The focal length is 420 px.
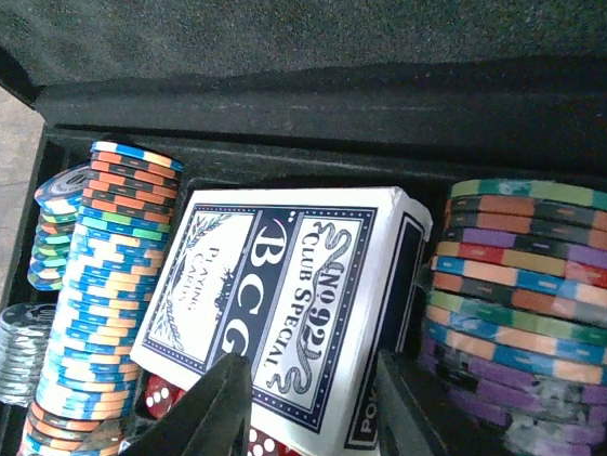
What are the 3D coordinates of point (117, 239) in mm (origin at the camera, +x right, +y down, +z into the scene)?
(-68, 4, 154)

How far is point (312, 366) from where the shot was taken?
101mm

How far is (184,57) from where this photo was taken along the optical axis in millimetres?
137

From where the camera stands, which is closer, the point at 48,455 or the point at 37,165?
the point at 48,455

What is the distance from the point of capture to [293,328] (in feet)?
0.353

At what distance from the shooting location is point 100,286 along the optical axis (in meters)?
0.153

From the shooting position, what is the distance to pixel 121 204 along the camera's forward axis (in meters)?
0.154

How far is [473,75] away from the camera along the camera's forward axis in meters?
0.095

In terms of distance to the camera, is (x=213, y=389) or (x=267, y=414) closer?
(x=213, y=389)

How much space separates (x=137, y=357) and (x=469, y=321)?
11.0cm

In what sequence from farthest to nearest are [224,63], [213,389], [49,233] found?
[49,233] > [224,63] > [213,389]

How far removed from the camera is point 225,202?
14.4cm

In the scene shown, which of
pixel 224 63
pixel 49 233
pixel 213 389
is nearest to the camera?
pixel 213 389

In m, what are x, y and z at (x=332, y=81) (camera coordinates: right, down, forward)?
(0.008, -0.040, 0.114)

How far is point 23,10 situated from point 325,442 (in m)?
0.174

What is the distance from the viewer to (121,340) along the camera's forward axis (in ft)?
0.515

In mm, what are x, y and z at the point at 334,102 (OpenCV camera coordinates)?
(8, -34, 113)

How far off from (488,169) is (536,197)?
14 millimetres

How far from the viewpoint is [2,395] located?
176mm

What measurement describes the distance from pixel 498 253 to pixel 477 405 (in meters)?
0.029

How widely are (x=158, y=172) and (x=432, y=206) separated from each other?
0.335ft

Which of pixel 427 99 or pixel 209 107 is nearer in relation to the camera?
pixel 427 99
